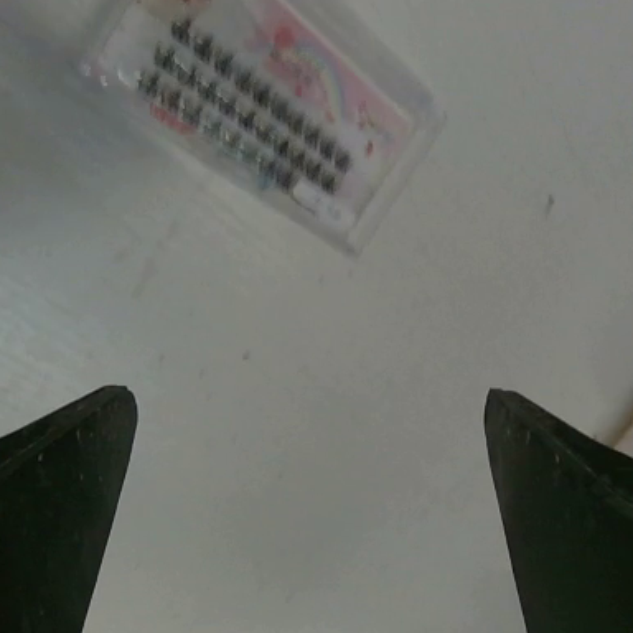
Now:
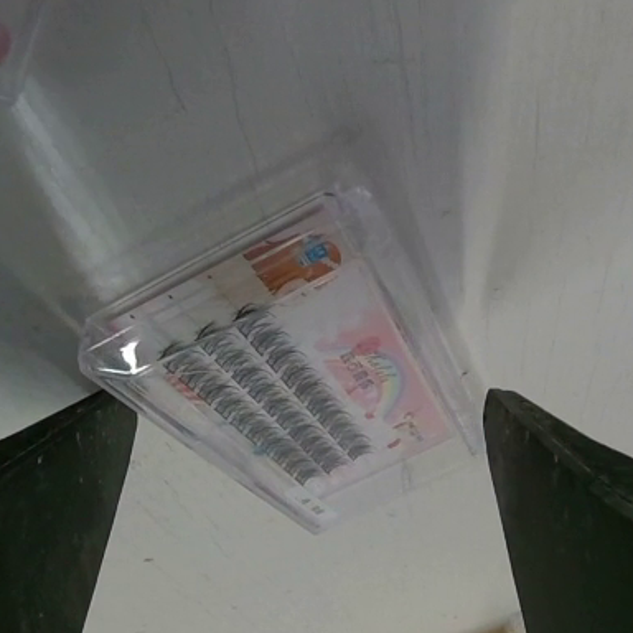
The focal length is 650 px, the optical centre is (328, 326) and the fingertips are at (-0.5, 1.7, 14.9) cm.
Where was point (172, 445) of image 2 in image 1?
[194, 191]
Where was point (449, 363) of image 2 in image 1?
[358, 40]
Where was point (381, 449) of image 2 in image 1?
[362, 157]
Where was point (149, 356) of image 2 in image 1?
[132, 92]
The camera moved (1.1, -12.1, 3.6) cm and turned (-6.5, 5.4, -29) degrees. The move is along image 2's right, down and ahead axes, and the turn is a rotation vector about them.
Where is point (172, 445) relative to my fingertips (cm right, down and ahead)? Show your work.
Match in image 1: (194, 191)
Lens distortion: small
With the camera's turn undone = (194, 191) rotated by (6.5, -5.4, 29) degrees = (232, 44)
Shift in y = 44 - 445 = -401 px
Pixels from centre = 44 - 326 = -282 px
Depth = (focal length × move down - pixels from centre × move ahead) / shift = (650 × (-12.1) - (-282) × 3.6) / (-401) = (-7865 - (-1015.2)) / (-401) = -6849.8 / (-401) = 17.1 cm
Right of the camera = (x - centre x) × depth / focal length = (172 - 328) × 17.1 / 650 = -4.1 cm
Down from the camera = (y - centre y) × depth / focal length = (445 - 326) × 17.1 / 650 = 3.1 cm
Offset = (right, down, depth) - fingertips = (-4.1, 3.1, 17.1) - (-0.5, 1.7, 14.9) = (-3.6, 1.4, 2.2) cm
Would closing now pinch that exact spot? no
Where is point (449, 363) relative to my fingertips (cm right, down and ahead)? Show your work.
Match in image 1: (358, 40)
Lens distortion: small
With the camera's turn undone = (358, 40) rotated by (6.5, -5.4, 29) degrees = (459, -8)
Shift in y = -8 - 363 = -371 px
Pixels from centre = -8 - 326 = -334 px
Depth = (focal length × move down - pixels from centre × move ahead) / shift = (650 × (-12.1) - (-334) × 3.6) / (-371) = (-7865 - (-1202.4)) / (-371) = -6662.6 / (-371) = 18.0 cm
Right of the camera = (x - centre x) × depth / focal length = (449 - 328) × 18.0 / 650 = 3.4 cm
Down from the camera = (y - centre y) × depth / focal length = (363 - 326) × 18.0 / 650 = 1.0 cm
Offset = (right, down, depth) - fingertips = (3.4, 1.0, 18.0) - (-0.5, 1.7, 14.9) = (3.9, -0.7, 3.1) cm
Would closing now pinch that exact spot? no
